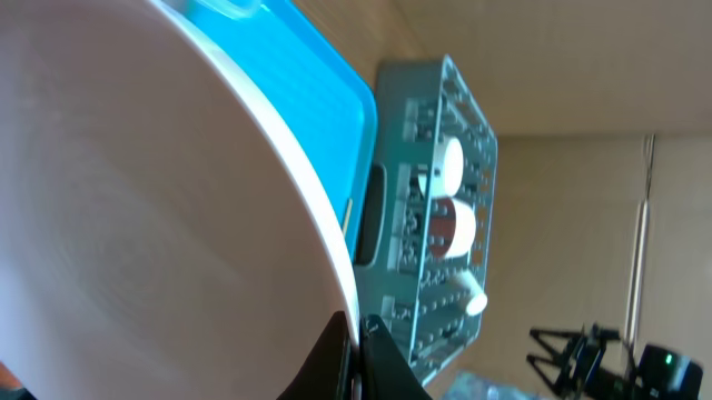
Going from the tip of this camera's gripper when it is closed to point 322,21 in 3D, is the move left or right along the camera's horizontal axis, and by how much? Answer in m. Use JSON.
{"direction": "left", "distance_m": 0.040}

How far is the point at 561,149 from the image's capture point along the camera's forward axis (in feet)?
3.62

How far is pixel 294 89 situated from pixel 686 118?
978 mm

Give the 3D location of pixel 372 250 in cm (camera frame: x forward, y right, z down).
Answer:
(52.4, 2.2, 7.2)

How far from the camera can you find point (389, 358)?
6.8cm

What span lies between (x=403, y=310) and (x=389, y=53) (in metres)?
0.40

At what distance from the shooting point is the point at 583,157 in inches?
42.05

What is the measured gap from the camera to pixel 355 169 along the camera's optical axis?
51.0 cm

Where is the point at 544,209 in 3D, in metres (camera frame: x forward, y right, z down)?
(1.098, 0.572, 0.025)

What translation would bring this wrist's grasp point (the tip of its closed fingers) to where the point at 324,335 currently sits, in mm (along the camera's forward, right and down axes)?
(-18, -6, -5)

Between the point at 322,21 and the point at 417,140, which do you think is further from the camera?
the point at 417,140

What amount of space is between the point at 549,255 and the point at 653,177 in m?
0.34

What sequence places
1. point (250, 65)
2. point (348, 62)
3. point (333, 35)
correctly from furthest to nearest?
point (348, 62)
point (333, 35)
point (250, 65)

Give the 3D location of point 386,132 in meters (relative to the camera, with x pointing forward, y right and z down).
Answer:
(0.539, 0.044, -0.102)

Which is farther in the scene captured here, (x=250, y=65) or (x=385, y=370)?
(x=250, y=65)

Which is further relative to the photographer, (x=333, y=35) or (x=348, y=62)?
(x=348, y=62)

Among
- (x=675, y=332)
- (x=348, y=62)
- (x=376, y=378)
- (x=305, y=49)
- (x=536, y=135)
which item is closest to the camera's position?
(x=376, y=378)

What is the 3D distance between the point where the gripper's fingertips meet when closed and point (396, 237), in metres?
0.42

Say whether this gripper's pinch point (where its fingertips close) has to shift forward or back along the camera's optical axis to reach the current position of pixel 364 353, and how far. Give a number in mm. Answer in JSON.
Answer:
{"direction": "back", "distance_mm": 24}

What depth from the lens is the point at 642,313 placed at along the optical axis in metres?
0.94

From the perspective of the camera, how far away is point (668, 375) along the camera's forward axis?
547 mm

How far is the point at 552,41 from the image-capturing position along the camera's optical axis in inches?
24.73

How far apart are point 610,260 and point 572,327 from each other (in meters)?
0.21

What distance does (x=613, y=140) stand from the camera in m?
1.03

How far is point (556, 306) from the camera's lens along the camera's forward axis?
103.5cm

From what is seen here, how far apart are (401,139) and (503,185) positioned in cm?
77.0

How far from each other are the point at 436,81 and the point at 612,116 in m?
0.65
